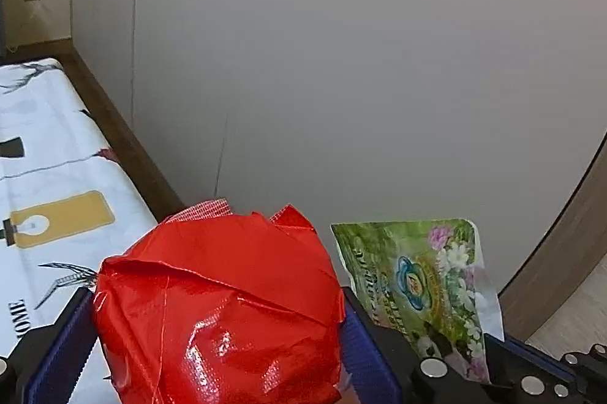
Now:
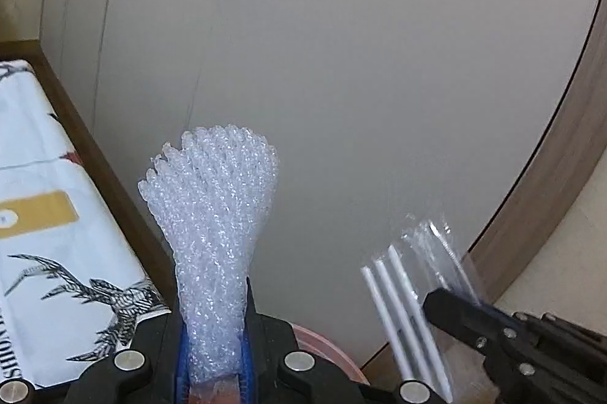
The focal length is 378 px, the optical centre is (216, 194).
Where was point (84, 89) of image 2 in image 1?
[119, 83]
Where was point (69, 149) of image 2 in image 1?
[103, 145]
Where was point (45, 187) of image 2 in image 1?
[78, 188]
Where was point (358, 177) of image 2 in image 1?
[417, 158]
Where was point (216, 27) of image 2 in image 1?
[250, 5]
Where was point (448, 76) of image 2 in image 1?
[510, 39]
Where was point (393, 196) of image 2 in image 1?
[458, 178]
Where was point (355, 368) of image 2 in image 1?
hidden
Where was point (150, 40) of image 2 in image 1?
[182, 25]
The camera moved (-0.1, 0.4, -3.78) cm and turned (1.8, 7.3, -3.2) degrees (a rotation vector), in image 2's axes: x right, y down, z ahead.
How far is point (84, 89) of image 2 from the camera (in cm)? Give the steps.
Same point in image 1: (119, 83)
Lens distortion: too large to triangulate
Depth by eye ≈ 104.4 cm
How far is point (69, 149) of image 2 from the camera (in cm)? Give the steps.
Same point in image 1: (103, 145)
Lens distortion: too large to triangulate
Depth by eye ≈ 50.2 cm
